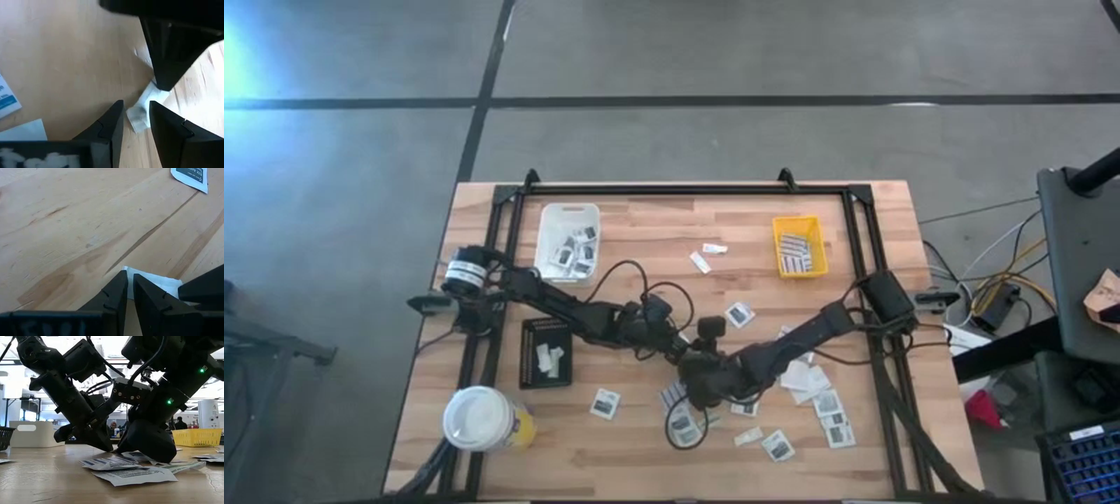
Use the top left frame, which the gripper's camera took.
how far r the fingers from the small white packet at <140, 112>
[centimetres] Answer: ~0.5 cm
